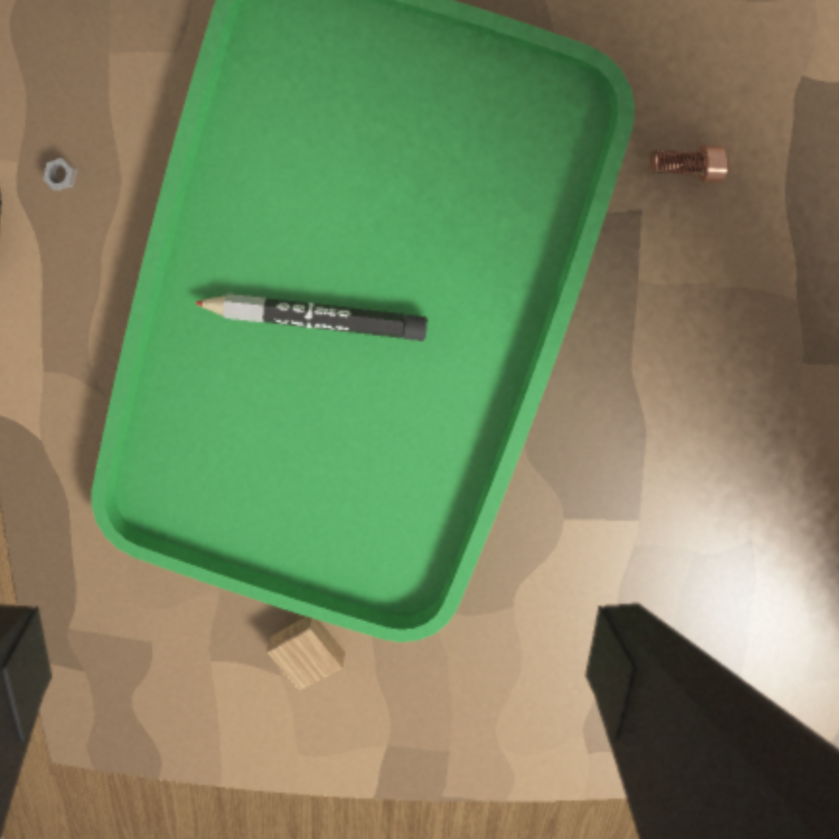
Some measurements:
**Which one is less far from the gripper tips: the bolt or the pencil?
1) the pencil 2) the bolt**
1) the pencil

**How far away from the fingertips is the block?
1) 100.8 inches 2) 10.1 inches 3) 46.8 inches 4) 21.7 inches**
2) 10.1 inches

**Which way is the nut from the gripper, left or right?
1) left 2) right**
1) left

**Is 20 inches more than the distance from the fingertips to the tray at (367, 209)?
1) No 2) Yes**
2) Yes

**fingertips to the nut, forward component along the tool axis only?
1) 9.6 inches 2) 4.6 inches**
1) 9.6 inches

**What's the spacing between the jaw tips and pixel (301, 645)?
1) 20.7 inches 2) 10.0 inches**
2) 10.0 inches

